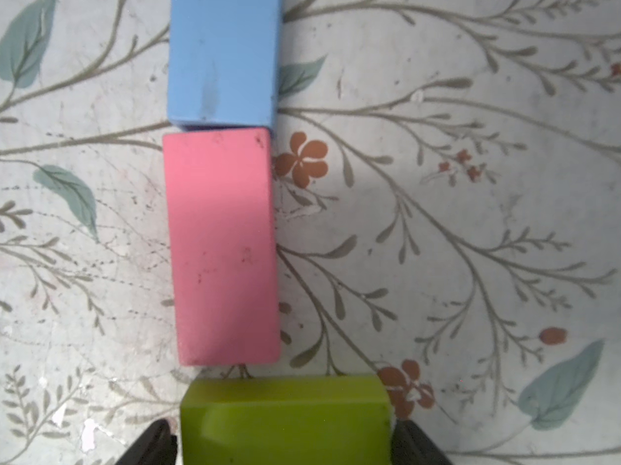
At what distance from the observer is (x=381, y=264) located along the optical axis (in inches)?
4.22

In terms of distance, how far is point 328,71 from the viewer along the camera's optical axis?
104mm

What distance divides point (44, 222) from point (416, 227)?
0.387ft

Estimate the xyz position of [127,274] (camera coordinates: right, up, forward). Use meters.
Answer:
(-0.059, -0.013, 0.102)

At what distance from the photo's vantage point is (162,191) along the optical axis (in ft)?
0.335

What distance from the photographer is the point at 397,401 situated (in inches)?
4.30

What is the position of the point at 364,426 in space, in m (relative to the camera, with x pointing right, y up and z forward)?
(0.015, -0.051, 0.092)

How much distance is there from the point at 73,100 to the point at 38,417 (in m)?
0.098

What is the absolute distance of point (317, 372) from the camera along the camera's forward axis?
10.7cm

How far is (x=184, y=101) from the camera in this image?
0.287 feet

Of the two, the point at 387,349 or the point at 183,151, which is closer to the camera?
the point at 183,151

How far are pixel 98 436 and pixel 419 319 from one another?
0.370 feet

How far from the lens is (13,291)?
0.100m

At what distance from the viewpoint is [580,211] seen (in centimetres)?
11.0

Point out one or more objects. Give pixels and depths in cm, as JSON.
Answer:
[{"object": "blue block", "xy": [223, 41], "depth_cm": 8.7}, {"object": "lime green block", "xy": [285, 441], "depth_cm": 9.0}, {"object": "pink block", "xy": [220, 246], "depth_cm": 8.9}, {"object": "table", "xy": [545, 216], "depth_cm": 10.9}]

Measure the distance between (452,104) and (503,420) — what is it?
9.6cm

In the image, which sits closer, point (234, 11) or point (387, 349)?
point (234, 11)
